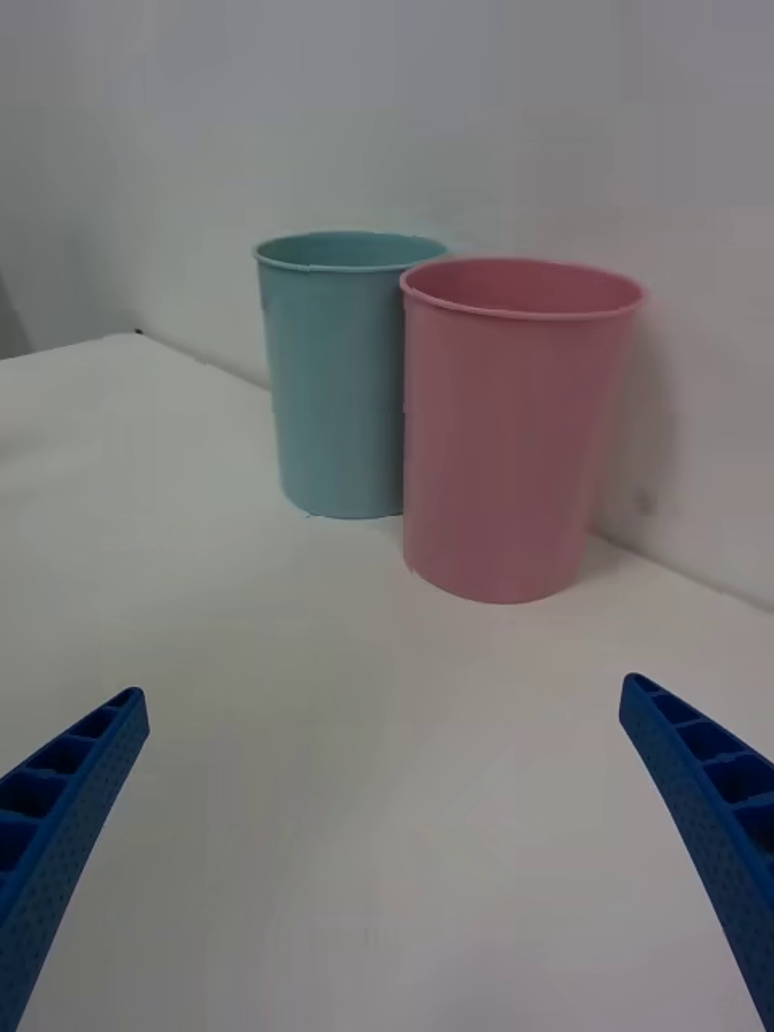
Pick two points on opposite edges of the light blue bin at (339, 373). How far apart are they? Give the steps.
True size ≈ 26.8 cm
Edge pixels: (350, 231), (350, 518)
Apparent size = 518 − 231 = 287 px
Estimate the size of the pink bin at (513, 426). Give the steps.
True size ≈ 26.5 cm
Edge pixels: (521, 260), (521, 602)
Apparent size = 602 − 260 = 342 px
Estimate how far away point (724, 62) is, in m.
0.378
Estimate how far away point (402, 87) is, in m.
0.535
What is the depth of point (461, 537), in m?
0.462
